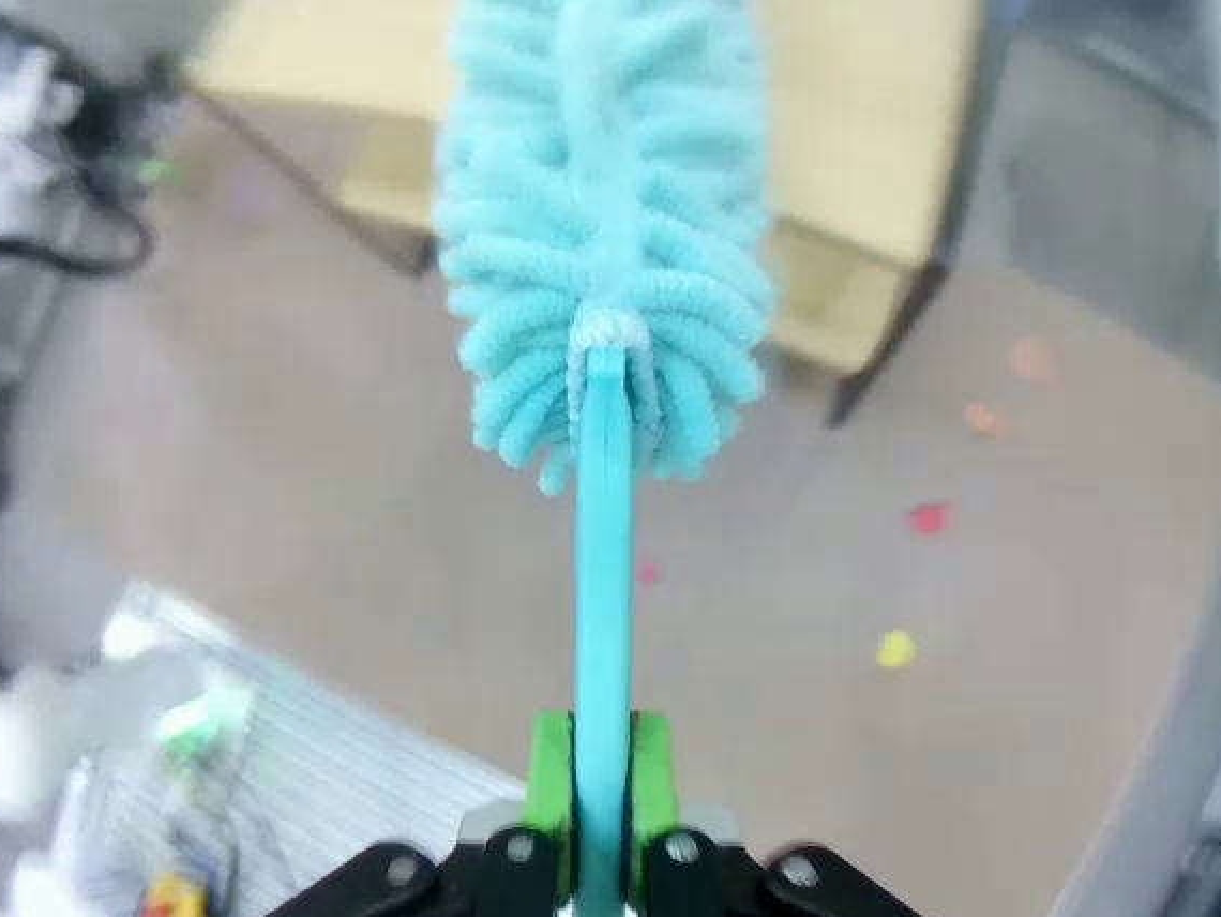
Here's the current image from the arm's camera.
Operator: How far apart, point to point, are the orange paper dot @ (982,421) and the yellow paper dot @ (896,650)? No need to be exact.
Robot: approx. 21cm
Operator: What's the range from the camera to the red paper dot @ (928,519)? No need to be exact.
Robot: approx. 59cm
